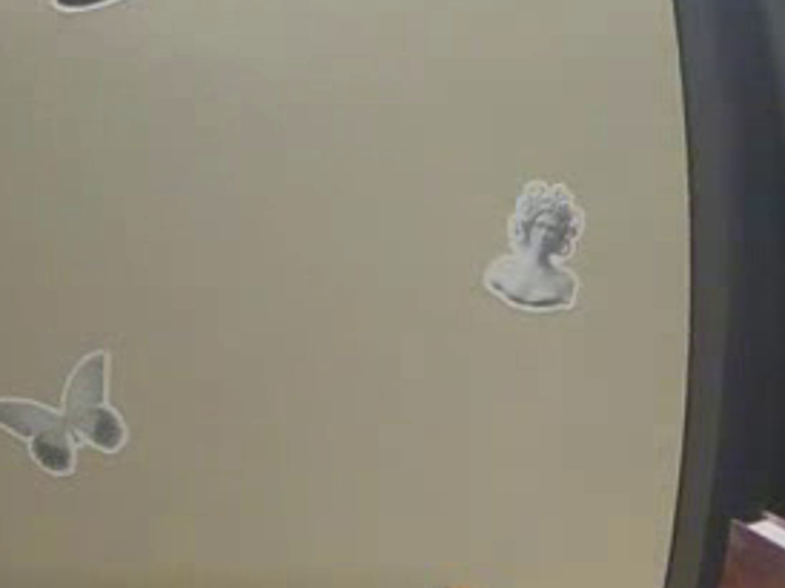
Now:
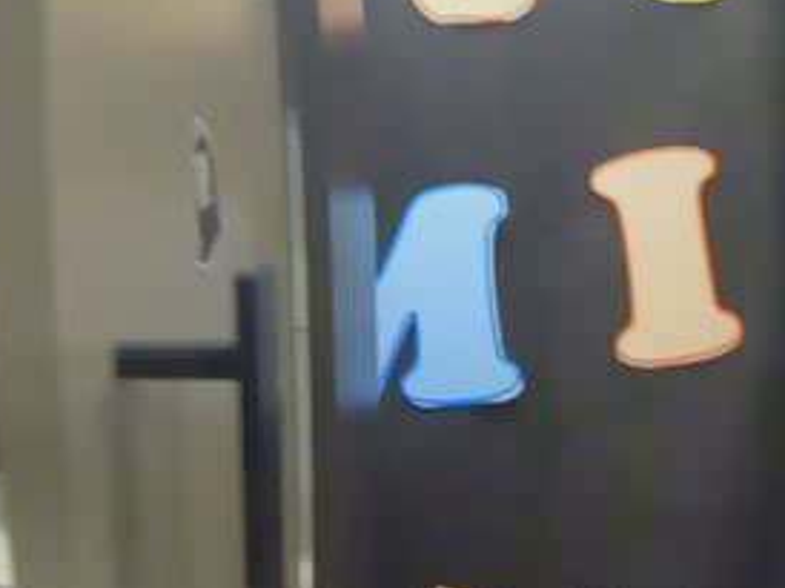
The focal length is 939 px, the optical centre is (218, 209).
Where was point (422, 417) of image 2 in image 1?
hidden
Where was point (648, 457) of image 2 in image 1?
hidden
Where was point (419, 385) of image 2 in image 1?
hidden
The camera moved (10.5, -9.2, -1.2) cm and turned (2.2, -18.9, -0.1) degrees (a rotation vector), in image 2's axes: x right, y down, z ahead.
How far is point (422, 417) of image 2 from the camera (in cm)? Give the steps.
Same point in image 1: hidden, so can't triangulate
Depth by eye ≈ 93.4 cm
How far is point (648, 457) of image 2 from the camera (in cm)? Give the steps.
Same point in image 1: hidden, so can't triangulate
Depth by eye ≈ 88.4 cm
